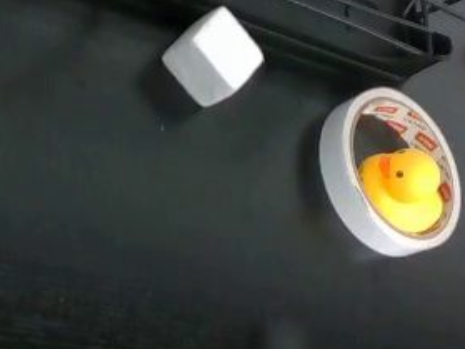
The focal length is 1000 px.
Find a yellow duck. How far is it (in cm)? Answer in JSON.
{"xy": [402, 181], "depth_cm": 54.7}
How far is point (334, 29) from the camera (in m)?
0.586
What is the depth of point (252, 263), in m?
0.509
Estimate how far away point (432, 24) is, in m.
0.680
